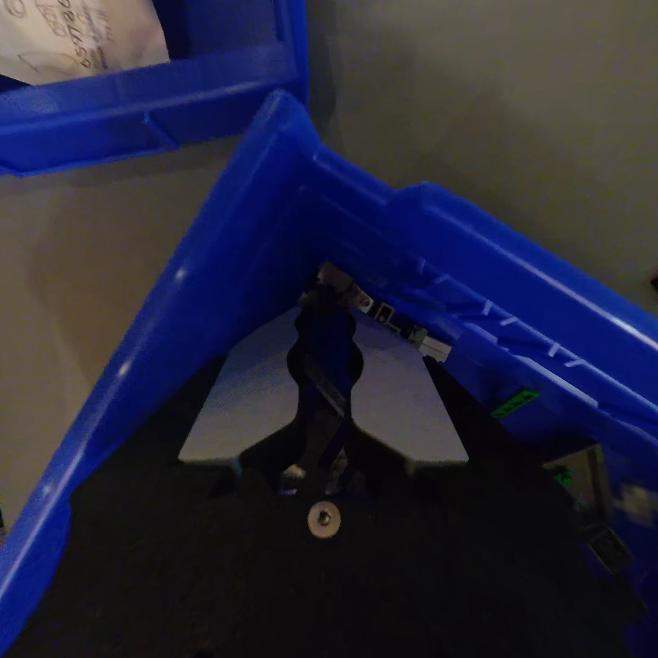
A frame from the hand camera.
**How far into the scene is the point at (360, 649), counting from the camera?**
3.6 centimetres

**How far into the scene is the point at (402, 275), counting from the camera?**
10.0 centimetres

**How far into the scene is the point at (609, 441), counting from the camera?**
14.5 centimetres

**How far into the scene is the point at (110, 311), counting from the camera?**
16.3 centimetres

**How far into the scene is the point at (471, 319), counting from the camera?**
10.1 centimetres

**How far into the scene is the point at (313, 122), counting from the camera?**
15.2 centimetres

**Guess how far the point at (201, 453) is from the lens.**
6.3 centimetres

